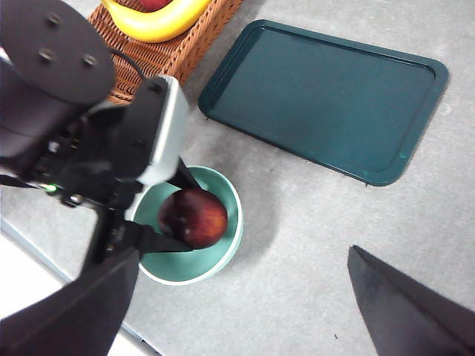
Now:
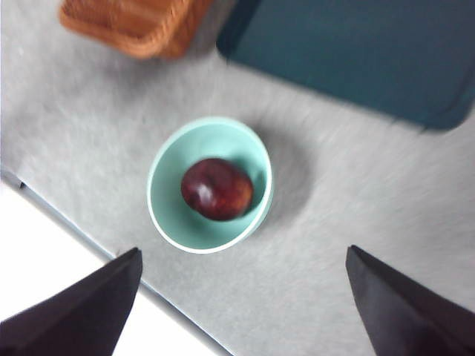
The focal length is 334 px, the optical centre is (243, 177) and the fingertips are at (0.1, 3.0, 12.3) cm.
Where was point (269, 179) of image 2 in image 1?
[239, 219]
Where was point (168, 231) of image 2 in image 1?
[143, 263]
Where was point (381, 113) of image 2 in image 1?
[334, 167]
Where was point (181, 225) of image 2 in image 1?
[156, 259]
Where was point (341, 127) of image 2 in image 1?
[301, 178]
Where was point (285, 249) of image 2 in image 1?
[250, 285]
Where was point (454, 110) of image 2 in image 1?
[390, 169]
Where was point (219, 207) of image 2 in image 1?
[196, 232]
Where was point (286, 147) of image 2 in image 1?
[255, 193]
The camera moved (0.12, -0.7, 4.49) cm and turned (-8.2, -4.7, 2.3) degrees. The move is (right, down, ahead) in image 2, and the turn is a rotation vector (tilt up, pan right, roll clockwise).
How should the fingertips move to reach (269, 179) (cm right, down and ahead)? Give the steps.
In image 1: (239, 219)
Lens distortion: small
With the camera's turn undone = (239, 219) rotated by (8.2, 4.7, -2.3) degrees = (267, 171)
Shift in y = 171 - 179 = -8 px, too small to triangulate
Estimated depth ~ 28.9 cm
Right of the camera = (x - centre x) * depth / focal length = (269 - 243) * 28.9 / 334 = 2.2 cm
Down from the camera = (y - centre y) * depth / focal length = (179 - 177) * 28.9 / 334 = 0.2 cm
Offset = (right, down, depth) - fingertips = (2.2, 0.2, 28.9) - (0.1, 3.0, 12.3) = (2.1, -2.8, 16.6) cm
Would closing now pinch that exact spot? no
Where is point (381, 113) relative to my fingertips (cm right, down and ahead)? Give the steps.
In image 1: (334, 167)
Lens distortion: small
With the camera's turn undone = (334, 167) rotated by (8.2, 4.7, -2.3) degrees = (364, 113)
Shift in x = 364 - 381 = -17 px
Pixels from centre = 364 - 243 = 121 px
Depth = (focal length * move right - pixels from centre * move ahead) / shift = (334 * 0.12 - 121 * 4.49) / (-17) = (40.08 - 543.29) / (-17) = -503.21 / (-17) = 29.6 cm
Right of the camera = (x - centre x) * depth / focal length = (381 - 243) * 29.6 / 334 = 12.2 cm
Down from the camera = (y - centre y) * depth / focal length = (113 - 177) * 29.6 / 334 = -5.7 cm
Offset = (right, down, depth) - fingertips = (12.2, -5.7, 29.6) - (0.1, 3.0, 12.3) = (12.1, -8.7, 17.3) cm
Would closing now pinch that exact spot? no
